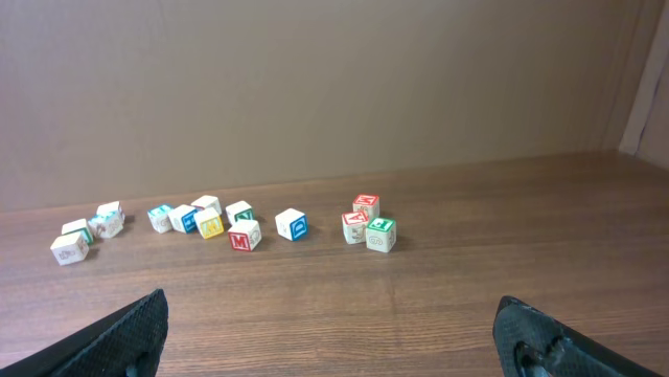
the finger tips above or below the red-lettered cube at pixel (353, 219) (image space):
Below.
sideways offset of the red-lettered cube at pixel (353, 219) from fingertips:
0.027 metres right.
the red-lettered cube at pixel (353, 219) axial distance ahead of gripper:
0.316 metres.
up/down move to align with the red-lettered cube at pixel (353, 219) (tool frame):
0.151 metres down.
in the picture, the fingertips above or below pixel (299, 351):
Above.
